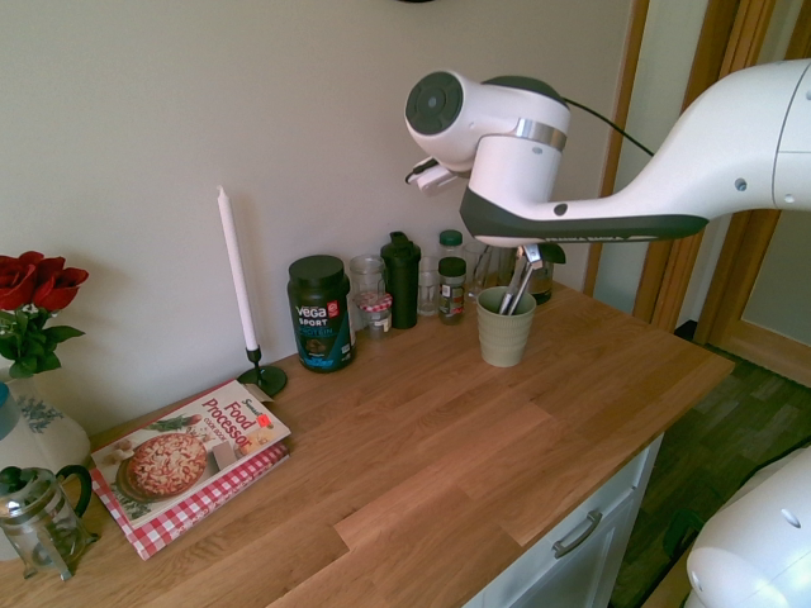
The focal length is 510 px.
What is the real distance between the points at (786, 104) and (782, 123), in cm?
1.4
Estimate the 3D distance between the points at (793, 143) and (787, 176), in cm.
2.3
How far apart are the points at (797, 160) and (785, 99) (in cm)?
4.4
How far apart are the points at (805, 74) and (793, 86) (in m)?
0.013
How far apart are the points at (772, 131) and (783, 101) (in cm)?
2.1
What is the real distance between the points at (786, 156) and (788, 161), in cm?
0.4
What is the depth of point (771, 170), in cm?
36.9
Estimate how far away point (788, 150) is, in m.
0.356
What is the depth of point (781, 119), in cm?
35.7
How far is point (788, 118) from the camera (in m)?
0.353
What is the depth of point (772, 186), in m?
0.376
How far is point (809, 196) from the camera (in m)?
0.366
